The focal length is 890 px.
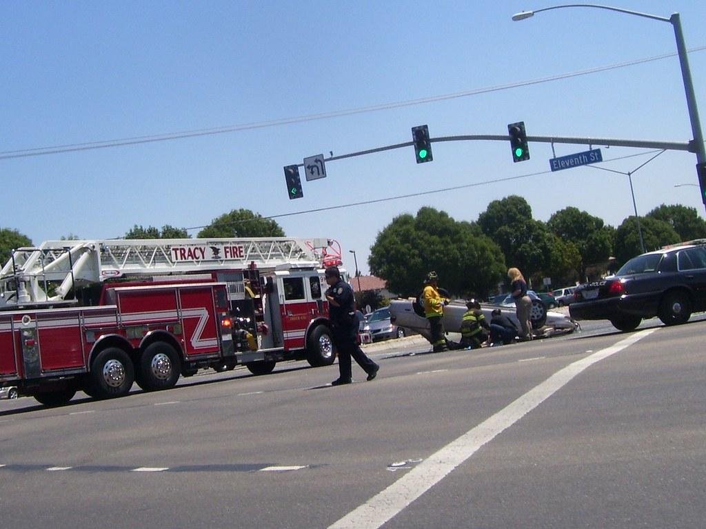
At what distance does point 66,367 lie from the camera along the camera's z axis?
1670 cm

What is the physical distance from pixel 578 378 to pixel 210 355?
34.9ft

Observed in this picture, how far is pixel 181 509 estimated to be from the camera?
646 cm

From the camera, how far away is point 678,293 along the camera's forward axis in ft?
56.1

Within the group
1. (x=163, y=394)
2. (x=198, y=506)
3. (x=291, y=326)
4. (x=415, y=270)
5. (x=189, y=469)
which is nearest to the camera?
(x=198, y=506)

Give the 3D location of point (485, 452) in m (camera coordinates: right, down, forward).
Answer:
(1.07, 1.51, 7.14)

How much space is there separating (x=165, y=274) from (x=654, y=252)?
1057 cm

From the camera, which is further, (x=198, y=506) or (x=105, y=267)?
(x=105, y=267)

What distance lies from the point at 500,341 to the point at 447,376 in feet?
24.3

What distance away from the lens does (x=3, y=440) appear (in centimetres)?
1138

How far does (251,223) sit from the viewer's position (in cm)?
7475

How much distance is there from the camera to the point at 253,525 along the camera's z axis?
5.81 meters

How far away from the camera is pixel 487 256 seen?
3137 inches

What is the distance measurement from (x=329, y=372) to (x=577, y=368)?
22.3ft

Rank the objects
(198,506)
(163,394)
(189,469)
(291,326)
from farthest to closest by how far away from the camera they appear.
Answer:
(291,326)
(163,394)
(189,469)
(198,506)

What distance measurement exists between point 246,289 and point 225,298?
91cm

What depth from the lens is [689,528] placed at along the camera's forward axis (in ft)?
16.1

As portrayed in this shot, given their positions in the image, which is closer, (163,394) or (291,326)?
(163,394)

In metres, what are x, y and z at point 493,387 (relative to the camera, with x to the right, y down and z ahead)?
(1.69, 1.47, 10.67)

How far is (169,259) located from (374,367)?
863 centimetres

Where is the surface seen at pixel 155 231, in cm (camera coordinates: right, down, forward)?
(-1539, -258, 6925)

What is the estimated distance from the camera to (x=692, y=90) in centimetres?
2377
